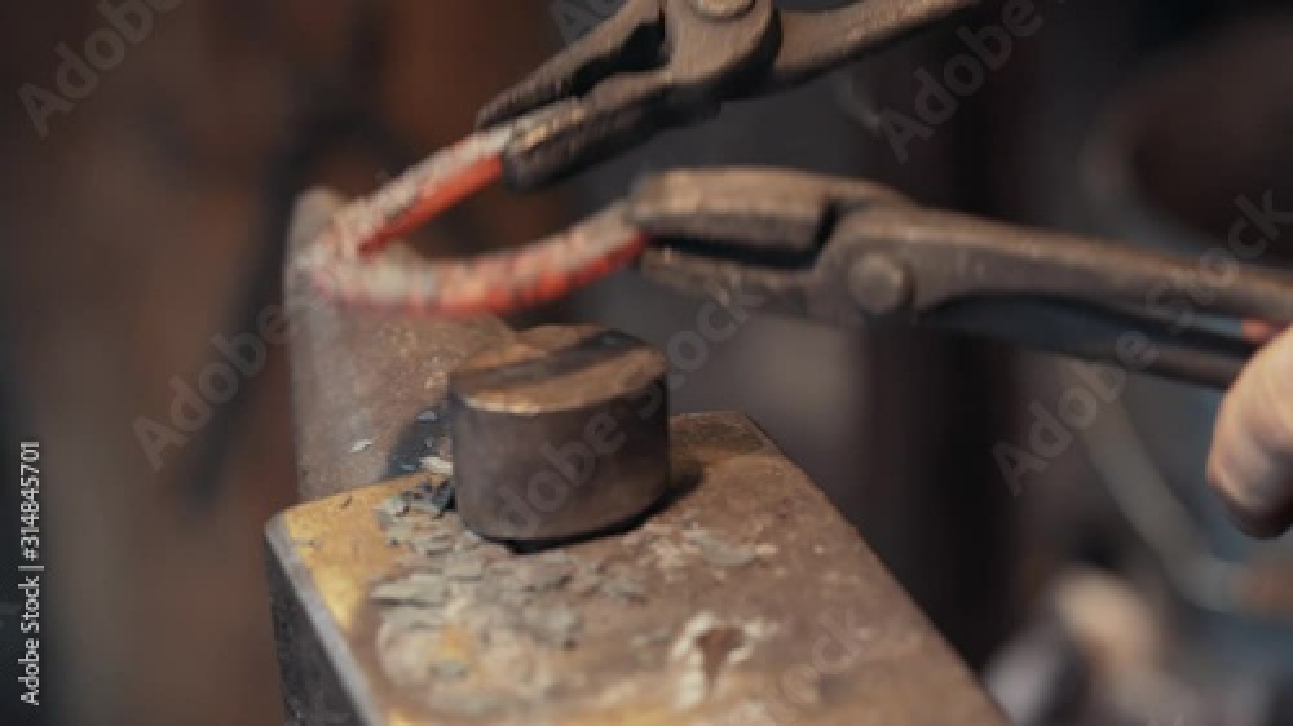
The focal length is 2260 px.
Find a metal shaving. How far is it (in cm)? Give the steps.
Position in the image: (412, 590)
Opposite edges: (373, 592), (448, 590)
Size in pixels = √((448 - 373)² + (592 - 590)²) = 75 px
Physical size ≈ 1.5 cm
Depth = focal length × physical size / size in pixels = 2260 × 1.5 / 75 = 45.2 cm
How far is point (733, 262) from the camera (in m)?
0.449
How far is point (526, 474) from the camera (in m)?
0.464
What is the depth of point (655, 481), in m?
0.479
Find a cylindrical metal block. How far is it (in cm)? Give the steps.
Position in the image: (559, 432)
Opposite edges: (459, 497), (665, 365)
Size in pixels = √((665 - 459)² + (497 - 365)²) = 245 px
Physical size ≈ 5.1 cm
Depth = focal length × physical size / size in pixels = 2260 × 5.1 / 245 = 47.0 cm
